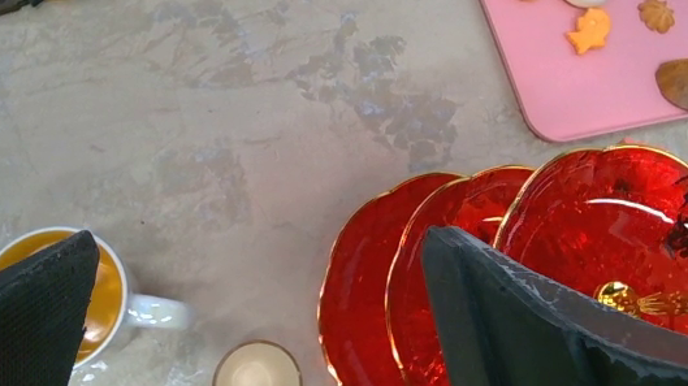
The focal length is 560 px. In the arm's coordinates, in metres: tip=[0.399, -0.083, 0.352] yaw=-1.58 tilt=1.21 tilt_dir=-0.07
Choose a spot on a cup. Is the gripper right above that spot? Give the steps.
Cup: pixel (173, 316)
Spot straight below the gripper: (217, 324)
Error right in the picture ≈ -0.032 m
Error up in the picture ≈ -0.001 m
Picture right, in the arm's axes = (cos(yaw), sin(yaw)) = (cos(-1.58), sin(-1.58)) = (-0.009, -1.000)
Picture up, in the arm's axes = (-sin(yaw), cos(yaw)) = (1.000, -0.009)
Move = error right · picture right + error up · picture up = -0.032 · (-0.009, -1.000) + (-0.001) · (1.000, -0.009) = (-0.001, 0.032) m
New position = tip + move = (0.399, -0.083) + (-0.001, 0.032) = (0.398, -0.051) m
Length of the move = √((-0.001)² + 0.032²) = 0.032 m
Lined up (within 0.02 m)? 0.032 ≥ 0.02, so no
